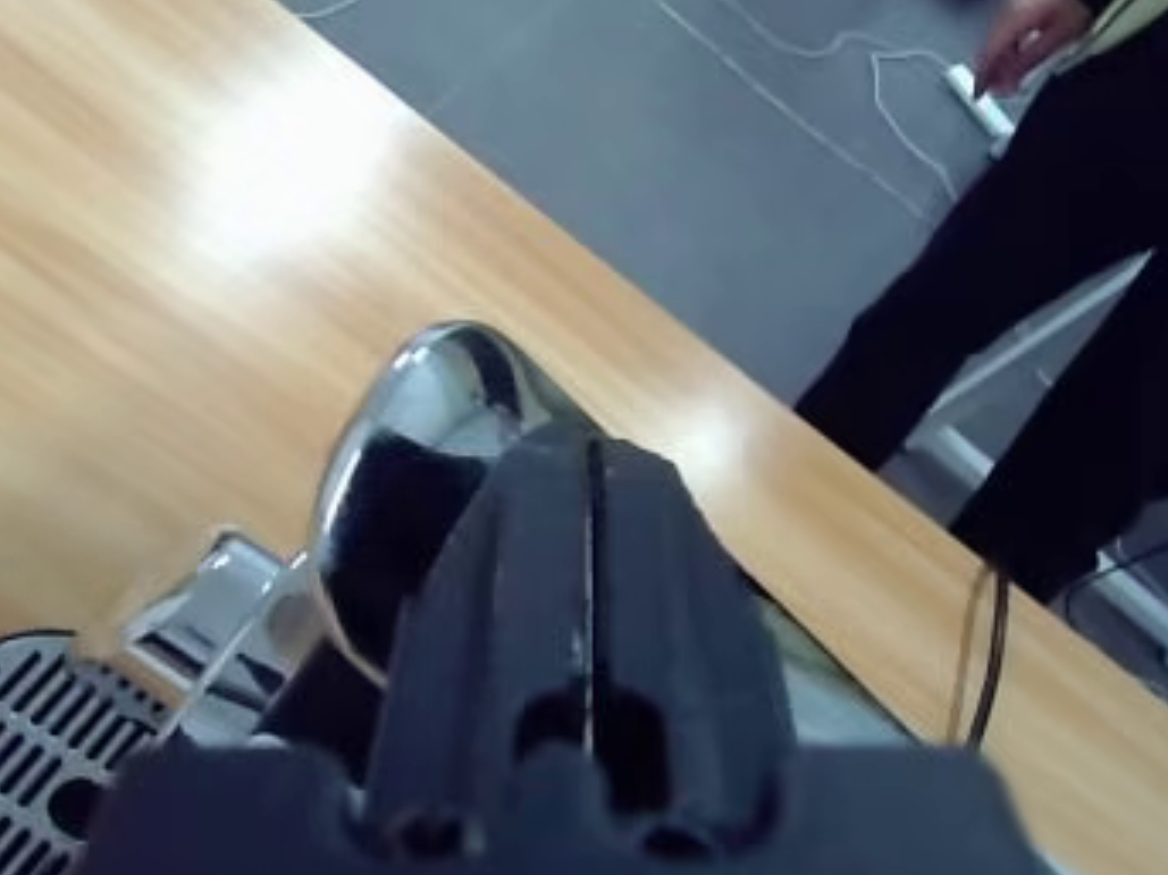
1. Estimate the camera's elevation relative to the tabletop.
It's 12.8 inches up.
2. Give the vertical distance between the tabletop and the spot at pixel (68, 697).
It's 0.9 inches up.
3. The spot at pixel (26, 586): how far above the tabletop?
It's 0.0 inches up.
